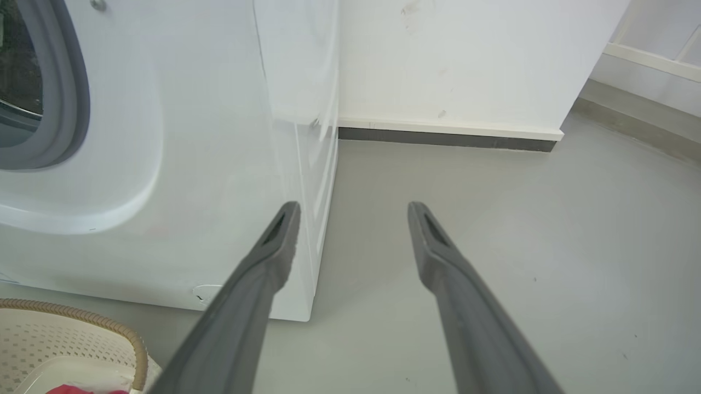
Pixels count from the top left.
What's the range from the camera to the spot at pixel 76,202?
29.1 cm
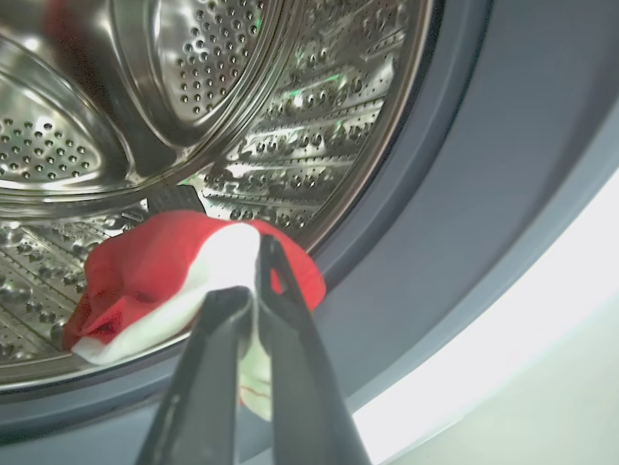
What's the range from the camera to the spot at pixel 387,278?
21.1 cm
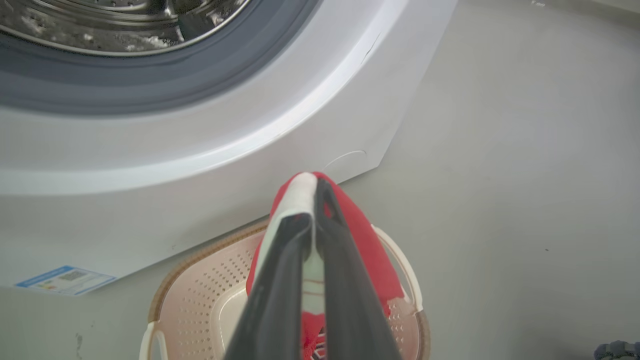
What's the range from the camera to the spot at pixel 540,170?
58.9 cm
